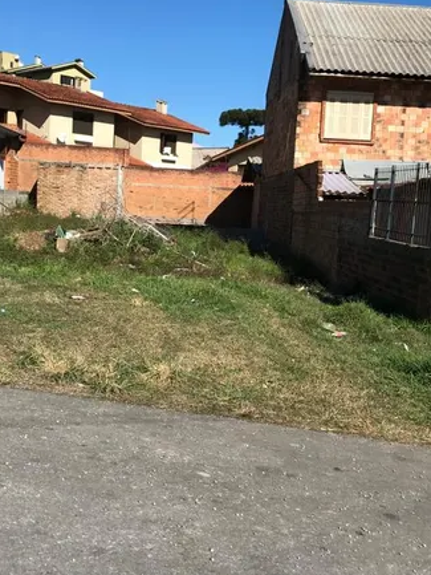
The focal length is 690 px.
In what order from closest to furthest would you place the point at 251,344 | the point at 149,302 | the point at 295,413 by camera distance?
1. the point at 295,413
2. the point at 251,344
3. the point at 149,302

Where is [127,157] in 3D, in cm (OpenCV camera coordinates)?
(-440, -653, 3430)

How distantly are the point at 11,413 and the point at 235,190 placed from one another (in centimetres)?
2578

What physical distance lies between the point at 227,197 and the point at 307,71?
12.3 metres

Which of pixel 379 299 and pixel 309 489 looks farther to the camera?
pixel 379 299

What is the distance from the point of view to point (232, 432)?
15.9ft

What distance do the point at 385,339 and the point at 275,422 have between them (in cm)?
344

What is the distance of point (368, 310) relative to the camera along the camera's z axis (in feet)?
32.1

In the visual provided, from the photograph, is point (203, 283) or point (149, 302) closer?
point (149, 302)

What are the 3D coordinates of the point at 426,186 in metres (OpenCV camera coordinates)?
(2.82, -1.36, 9.40)

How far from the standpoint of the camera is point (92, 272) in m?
12.4

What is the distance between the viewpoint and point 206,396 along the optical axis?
5646 millimetres

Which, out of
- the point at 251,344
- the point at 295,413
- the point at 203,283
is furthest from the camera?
the point at 203,283

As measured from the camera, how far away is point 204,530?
3.38 metres

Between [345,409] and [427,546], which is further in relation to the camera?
[345,409]

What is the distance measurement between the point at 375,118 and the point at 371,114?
0.48 feet

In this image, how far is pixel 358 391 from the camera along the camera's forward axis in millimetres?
6162

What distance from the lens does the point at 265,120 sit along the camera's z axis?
24050 millimetres

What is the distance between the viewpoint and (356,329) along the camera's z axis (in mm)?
8737

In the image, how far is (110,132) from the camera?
40.7 metres

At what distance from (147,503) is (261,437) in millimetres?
1386

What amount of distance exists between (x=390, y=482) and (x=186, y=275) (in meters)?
9.34

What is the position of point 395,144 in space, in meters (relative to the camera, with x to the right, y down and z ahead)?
(4.75, -3.79, 18.41)
